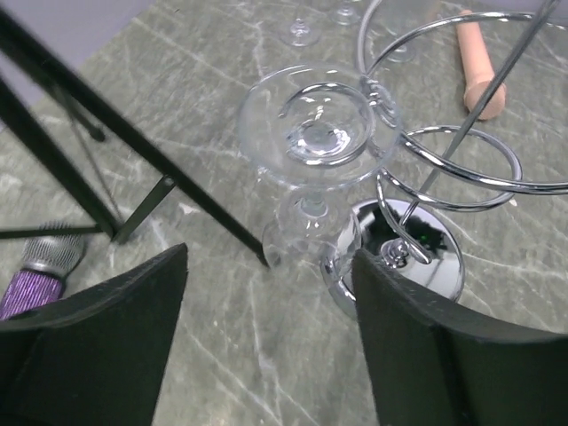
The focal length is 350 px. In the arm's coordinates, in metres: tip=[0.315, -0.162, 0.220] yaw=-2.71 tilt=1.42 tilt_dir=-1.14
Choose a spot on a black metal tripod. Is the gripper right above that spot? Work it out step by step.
Black metal tripod: pixel (20, 46)
Spot straight below the gripper: (279, 347)
Offset right in the image ≈ -0.118 m
Offset up in the image ≈ 0.088 m
Image right, in the arm's axes = (cos(yaw), sin(yaw)) = (cos(-2.71), sin(-2.71)) = (-0.908, -0.418)
Image up, in the arm's axes = (-sin(yaw), cos(yaw)) = (0.418, -0.908)
Move = offset right × image right + offset up × image up = -0.118 × (-0.908, -0.418) + 0.088 × (0.418, -0.908) = (0.144, -0.031) m
Goal = tip + move = (0.315, -0.162) + (0.144, -0.031) = (0.459, -0.193) m
Distance to move = √(0.144² + (-0.031)²) = 0.147 m
Lined up (within 0.02 m)? 0.147 ≥ 0.02, so no
